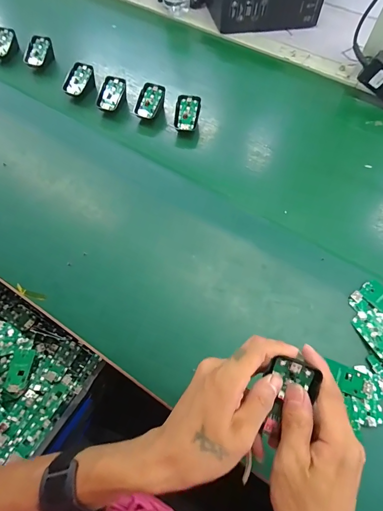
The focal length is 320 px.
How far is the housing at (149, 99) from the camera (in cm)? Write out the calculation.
Endpoints: (155, 84), (144, 119)
Physical size ~ 7.1 cm
Size in pixels = sqrt((155 - 144)**2 + (119 - 84)**2) = 37 px
Depth = focal length * physical size / size in pixels = 320 * 7.1 / 37 = 61.4 cm
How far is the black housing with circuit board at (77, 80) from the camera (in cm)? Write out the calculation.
Endpoints: (78, 62), (78, 97)
Physical size ~ 7.0 cm
Size in pixels = 97 - 62 = 35 px
Depth = focal length * physical size / size in pixels = 320 * 7.0 / 35 = 64.0 cm
